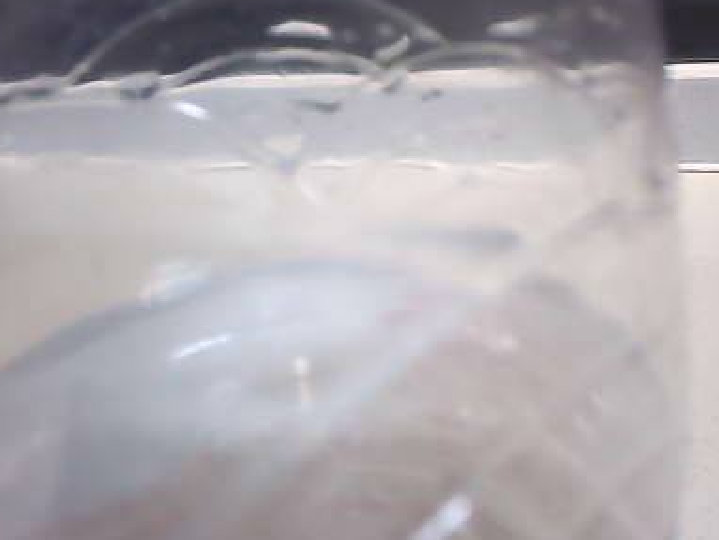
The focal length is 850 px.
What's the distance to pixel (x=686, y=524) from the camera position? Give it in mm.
Approximately 225 mm
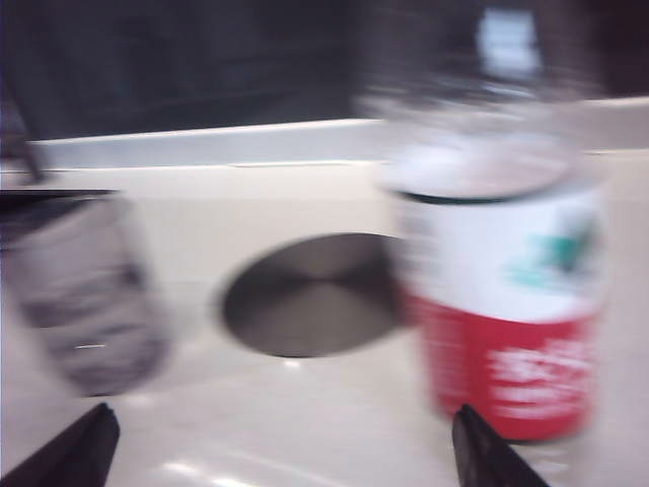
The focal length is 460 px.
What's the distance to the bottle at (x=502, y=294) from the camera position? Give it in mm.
Approximately 138 mm
